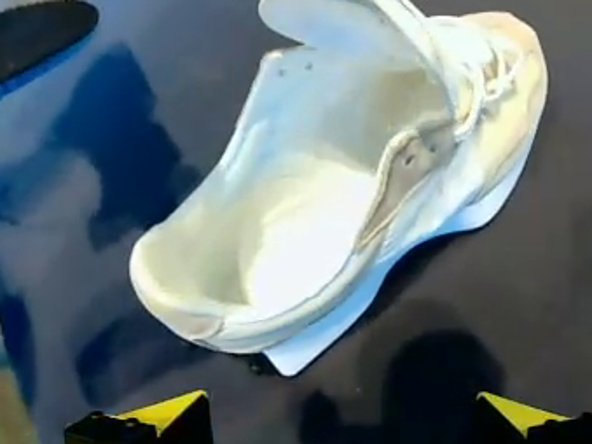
what is distance of the point at [433, 346] to the camera
(A) 4 inches
(B) 5 inches
(C) 8 inches
C
what is distance of the point at [145, 27] to the camera
(A) 10 inches
(B) 28 inches
(C) 49 inches
(D) 16 inches
D
what is distance of the point at [213, 331] to the camera
(A) 5 inches
(B) 8 inches
(C) 4 inches
(D) 13 inches
A
what is distance of the point at [44, 280] to the camera
(A) 23 inches
(B) 7 inches
(C) 13 inches
C
what is distance of the point at [475, 371] to the camera
(A) 14 inches
(B) 7 inches
B
what is distance of the shoe at [353, 186] to the camera
(A) 18 inches
(B) 5 inches
(C) 8 inches
(D) 12 inches
C
